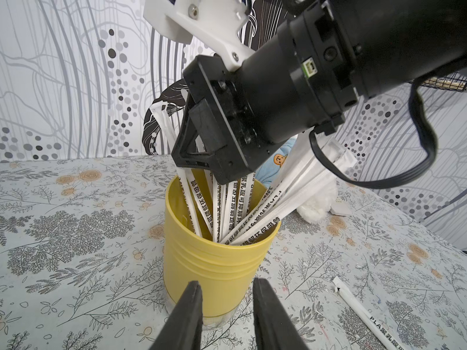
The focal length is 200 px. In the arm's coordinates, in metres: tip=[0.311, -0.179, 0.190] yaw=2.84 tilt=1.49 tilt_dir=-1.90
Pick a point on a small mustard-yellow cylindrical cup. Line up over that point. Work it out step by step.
Small mustard-yellow cylindrical cup: pixel (222, 266)
Where the gripper would land: below the picture
Gap right in the picture ≈ 0.011 m
Gap up in the picture ≈ 0.049 m
Picture right, in the arm's axes = (cos(yaw), sin(yaw)) = (cos(2.84), sin(2.84)) = (-0.955, 0.297)
Picture up, in the arm's axes = (-sin(yaw), cos(yaw)) = (-0.297, -0.955)
Move = gap right × picture right + gap up × picture up = 0.011 × (-0.955, 0.297) + 0.049 × (-0.297, -0.955) = (-0.025, -0.044) m
Goal = tip + move = (0.311, -0.179) + (-0.025, -0.044) = (0.286, -0.223) m
Length of the move = √((-0.025)² + (-0.044)²) = 0.051 m
Lined up before moving (within 0.02 m)? 0.051 ≥ 0.02, so no
